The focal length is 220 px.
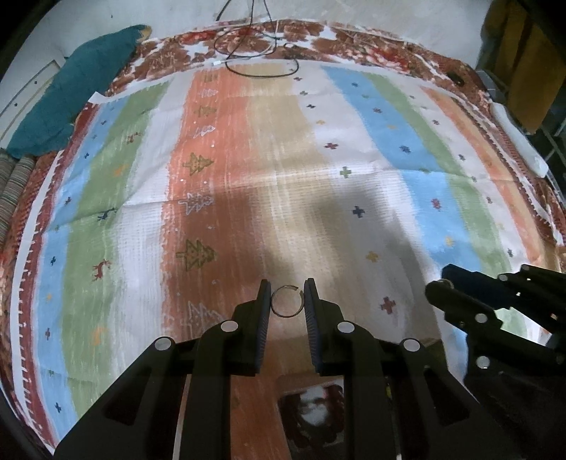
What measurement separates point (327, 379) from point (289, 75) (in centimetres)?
54.9

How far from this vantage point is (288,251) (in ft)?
0.753

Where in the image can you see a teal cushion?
(67, 92)

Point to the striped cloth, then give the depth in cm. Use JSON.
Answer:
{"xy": [248, 177], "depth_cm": 26.7}

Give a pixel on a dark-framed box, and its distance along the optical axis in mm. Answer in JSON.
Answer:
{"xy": [313, 414], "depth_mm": 151}

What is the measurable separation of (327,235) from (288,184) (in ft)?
0.264

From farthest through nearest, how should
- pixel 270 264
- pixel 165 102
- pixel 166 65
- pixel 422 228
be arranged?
pixel 166 65
pixel 165 102
pixel 422 228
pixel 270 264

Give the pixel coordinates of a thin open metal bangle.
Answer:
[287, 302]

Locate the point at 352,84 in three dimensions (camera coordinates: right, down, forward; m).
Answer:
(0.159, -0.357, 0.416)

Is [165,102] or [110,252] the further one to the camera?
[165,102]

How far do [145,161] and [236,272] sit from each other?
0.760ft

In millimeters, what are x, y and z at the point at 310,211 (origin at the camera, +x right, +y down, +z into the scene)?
(27, -25, 253)

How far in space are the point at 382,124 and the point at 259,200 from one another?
287 millimetres

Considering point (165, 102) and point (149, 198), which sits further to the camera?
point (165, 102)

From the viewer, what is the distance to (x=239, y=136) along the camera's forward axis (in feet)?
0.983

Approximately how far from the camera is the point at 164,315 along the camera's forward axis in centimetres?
18.1

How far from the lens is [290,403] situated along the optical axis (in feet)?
0.511

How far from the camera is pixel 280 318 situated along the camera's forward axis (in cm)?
19.8

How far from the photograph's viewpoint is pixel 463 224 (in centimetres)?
26.5

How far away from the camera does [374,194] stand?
0.876ft

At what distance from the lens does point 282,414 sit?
0.491 ft
